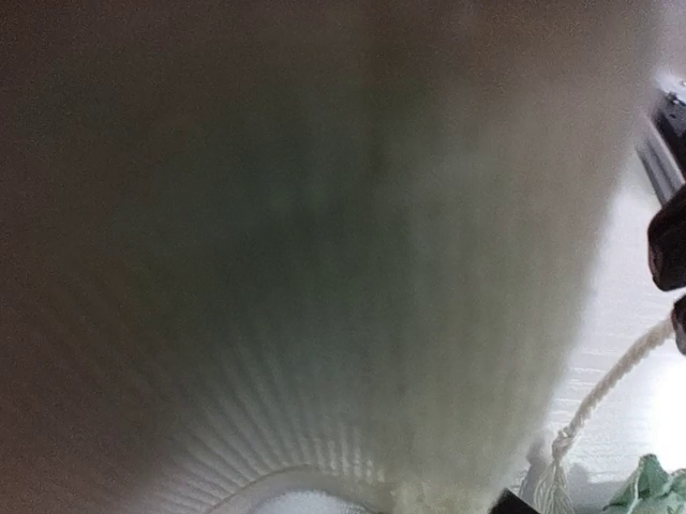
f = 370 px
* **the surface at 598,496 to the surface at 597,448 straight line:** 2 centimetres
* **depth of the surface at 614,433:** 9 centimetres
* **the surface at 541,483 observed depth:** 9 centimetres
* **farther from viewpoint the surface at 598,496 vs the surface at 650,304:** the surface at 650,304
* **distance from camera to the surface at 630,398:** 10 centimetres
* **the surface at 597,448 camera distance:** 9 centimetres
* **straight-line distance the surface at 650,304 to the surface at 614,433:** 7 centimetres
